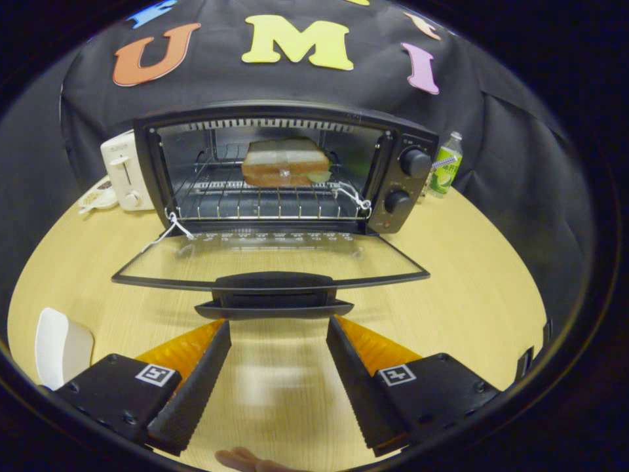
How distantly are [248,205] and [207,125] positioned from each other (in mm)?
127

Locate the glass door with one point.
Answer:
(272, 259)

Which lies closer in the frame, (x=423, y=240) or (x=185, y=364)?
(x=185, y=364)

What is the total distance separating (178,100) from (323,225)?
58.4 cm

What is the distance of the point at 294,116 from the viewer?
0.159 metres

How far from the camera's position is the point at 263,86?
448 millimetres

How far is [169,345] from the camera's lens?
3.25 inches

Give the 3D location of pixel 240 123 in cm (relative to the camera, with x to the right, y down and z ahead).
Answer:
(-5.9, -11.2, 15.3)

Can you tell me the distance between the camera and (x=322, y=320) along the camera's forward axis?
0.187 m

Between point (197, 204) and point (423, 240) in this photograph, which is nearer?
point (197, 204)

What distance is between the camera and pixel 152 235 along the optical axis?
0.753ft

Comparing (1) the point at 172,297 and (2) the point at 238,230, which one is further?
(2) the point at 238,230

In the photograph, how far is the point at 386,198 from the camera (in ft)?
0.771

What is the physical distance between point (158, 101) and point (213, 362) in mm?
713

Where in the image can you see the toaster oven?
(285,170)

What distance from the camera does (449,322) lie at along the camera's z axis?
0.202 m

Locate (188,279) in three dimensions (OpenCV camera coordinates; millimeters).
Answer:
(-131, 52, 192)

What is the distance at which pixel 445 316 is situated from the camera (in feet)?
0.686

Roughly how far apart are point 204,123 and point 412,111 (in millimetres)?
749
